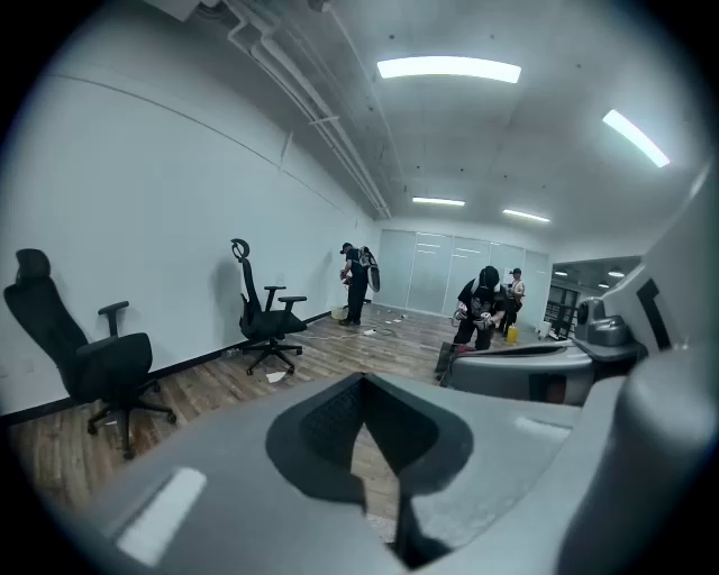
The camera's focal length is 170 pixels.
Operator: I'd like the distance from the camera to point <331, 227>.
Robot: 3.10 meters
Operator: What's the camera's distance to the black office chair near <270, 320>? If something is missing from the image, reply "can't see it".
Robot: 1.49 meters
